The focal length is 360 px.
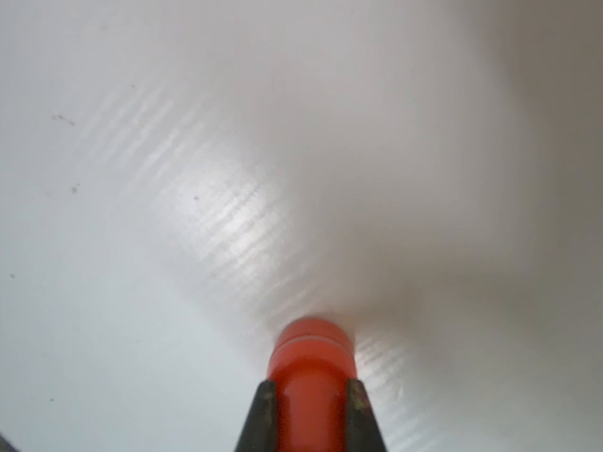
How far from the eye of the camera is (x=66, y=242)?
0.112 meters

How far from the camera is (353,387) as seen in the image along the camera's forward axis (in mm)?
88

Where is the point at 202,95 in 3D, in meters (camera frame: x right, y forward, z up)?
(-0.027, 0.096, 0.034)

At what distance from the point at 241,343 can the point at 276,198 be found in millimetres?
46

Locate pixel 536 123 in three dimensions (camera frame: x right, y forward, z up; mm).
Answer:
(62, 91, 25)

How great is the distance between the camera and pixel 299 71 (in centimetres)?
9.2

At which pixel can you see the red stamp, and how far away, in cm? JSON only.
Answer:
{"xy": [310, 353], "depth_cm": 9.7}

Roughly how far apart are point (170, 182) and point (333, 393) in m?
0.069

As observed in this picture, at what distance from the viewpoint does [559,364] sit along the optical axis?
108 millimetres

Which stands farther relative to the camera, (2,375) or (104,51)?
(2,375)

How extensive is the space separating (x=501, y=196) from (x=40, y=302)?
5.67 inches

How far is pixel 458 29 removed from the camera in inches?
3.41

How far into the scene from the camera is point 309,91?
94 mm

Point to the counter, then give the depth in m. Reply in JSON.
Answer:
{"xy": [68, 55], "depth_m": 0.097}

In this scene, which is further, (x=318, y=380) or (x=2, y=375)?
(x=2, y=375)

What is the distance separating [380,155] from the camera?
3.80 inches

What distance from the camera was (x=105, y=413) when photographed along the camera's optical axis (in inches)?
5.08

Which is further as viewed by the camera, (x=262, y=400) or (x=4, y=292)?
(x=4, y=292)

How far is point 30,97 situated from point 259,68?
2.60 inches
